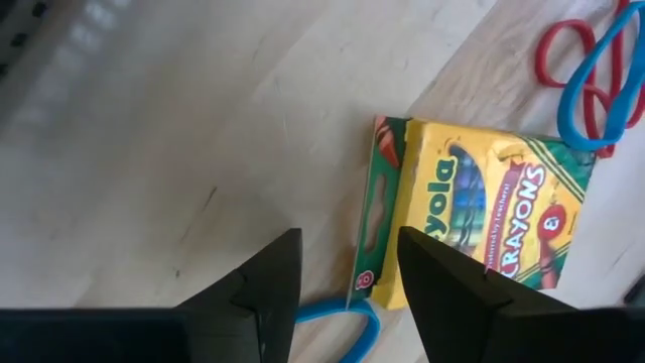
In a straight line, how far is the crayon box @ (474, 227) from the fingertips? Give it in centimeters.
The crayon box @ (474, 227) is 5.0 centimeters away.
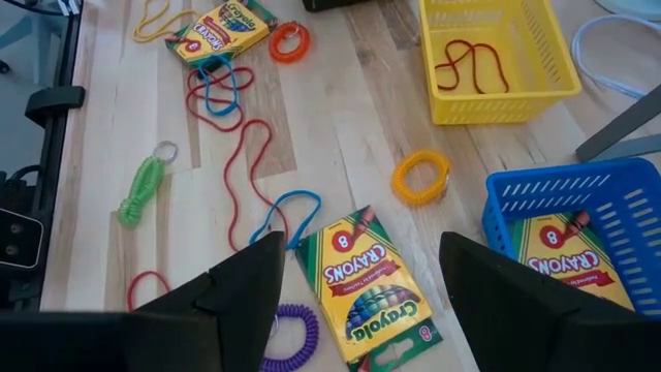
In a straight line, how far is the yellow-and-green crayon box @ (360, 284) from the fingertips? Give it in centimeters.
The yellow-and-green crayon box @ (360, 284) is 15.5 centimeters away.
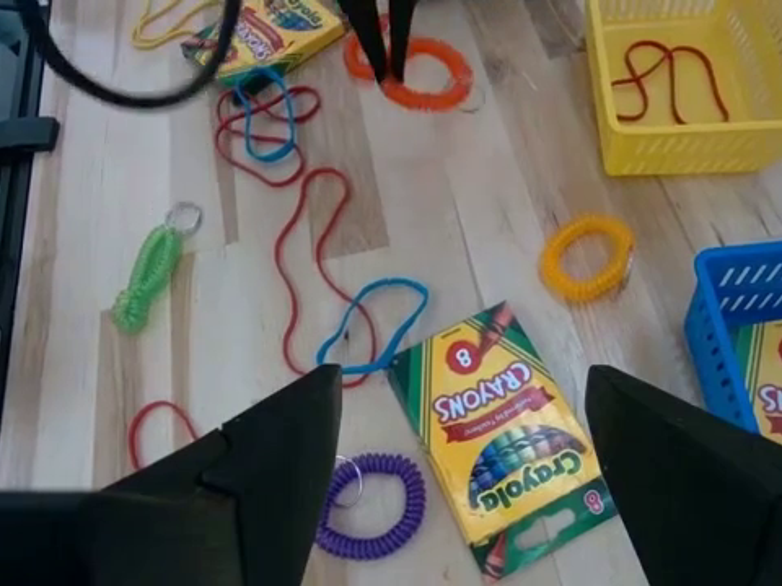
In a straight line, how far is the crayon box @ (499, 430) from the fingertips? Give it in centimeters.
The crayon box is 15.5 centimeters away.
